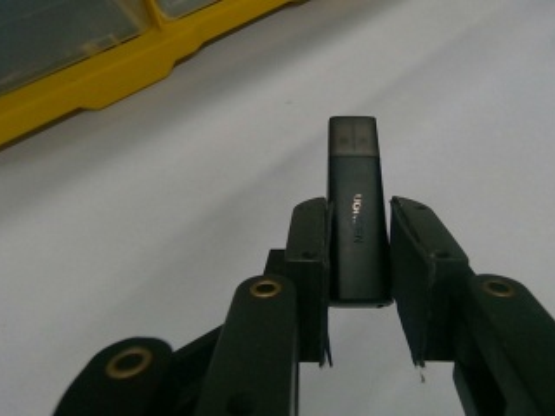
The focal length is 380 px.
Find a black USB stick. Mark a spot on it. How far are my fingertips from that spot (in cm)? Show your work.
Where the fingertips would meet: at (351, 232), depth ≈ 11.4 cm
Black USB stick: at (358, 247), depth ≈ 9.1 cm
Forward = object depth − fingertip depth = 9.1 − 11.4 = -2.3 cm
Right of the fingertips ≈ 0.0 cm
Down from the fingertips ≈ 0.2 cm
Straight-line distance = √(forward² + right² + down²) = √((-2.3)² + 0.0² + 0.2²) = 2.3 cm
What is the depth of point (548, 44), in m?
0.277
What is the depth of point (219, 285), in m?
0.177
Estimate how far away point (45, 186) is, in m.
0.204
